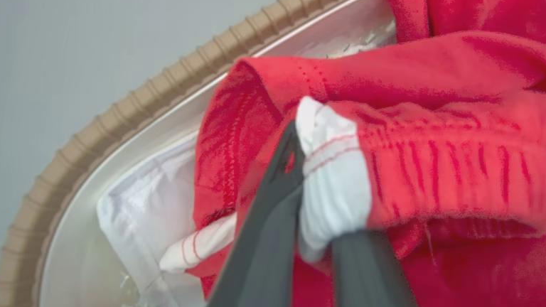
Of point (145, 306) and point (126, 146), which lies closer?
point (126, 146)

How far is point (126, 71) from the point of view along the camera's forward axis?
0.895ft

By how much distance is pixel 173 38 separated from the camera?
27.3cm

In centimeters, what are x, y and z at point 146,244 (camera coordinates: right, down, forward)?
(-5.2, 3.7, 15.2)

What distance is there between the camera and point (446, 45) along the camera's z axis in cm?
11.9

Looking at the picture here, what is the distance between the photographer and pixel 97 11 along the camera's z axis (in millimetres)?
279

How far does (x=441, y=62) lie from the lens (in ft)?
0.38

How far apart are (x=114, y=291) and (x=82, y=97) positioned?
0.18 m

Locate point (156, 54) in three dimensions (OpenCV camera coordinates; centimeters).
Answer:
(-9.2, -7.8, 27.3)

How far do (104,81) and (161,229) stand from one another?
171 millimetres

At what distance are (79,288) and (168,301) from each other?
5.2 centimetres

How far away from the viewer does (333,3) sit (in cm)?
12.5

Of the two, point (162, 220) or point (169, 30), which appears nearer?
point (162, 220)

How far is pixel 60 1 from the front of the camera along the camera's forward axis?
28.2 cm

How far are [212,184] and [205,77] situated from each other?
0.04 m

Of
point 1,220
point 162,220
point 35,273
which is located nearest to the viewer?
point 35,273

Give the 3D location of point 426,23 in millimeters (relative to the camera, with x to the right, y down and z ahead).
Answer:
(61, -51, 128)

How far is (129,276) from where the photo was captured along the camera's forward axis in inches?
6.20

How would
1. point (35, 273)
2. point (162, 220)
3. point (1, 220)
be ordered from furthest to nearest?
point (1, 220) > point (162, 220) > point (35, 273)

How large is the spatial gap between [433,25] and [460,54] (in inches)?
0.72

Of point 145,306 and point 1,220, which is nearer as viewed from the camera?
point 145,306

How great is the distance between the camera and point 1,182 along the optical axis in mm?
269
